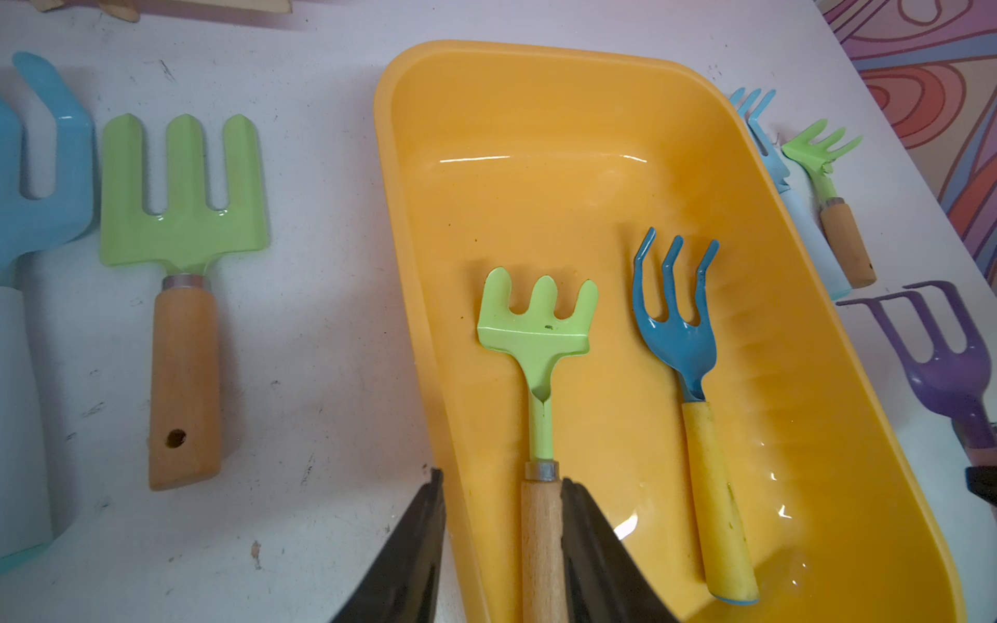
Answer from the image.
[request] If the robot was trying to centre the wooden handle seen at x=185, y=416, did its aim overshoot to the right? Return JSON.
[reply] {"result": "yes"}
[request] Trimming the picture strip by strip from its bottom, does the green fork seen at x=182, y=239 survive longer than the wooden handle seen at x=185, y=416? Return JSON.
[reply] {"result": "yes"}
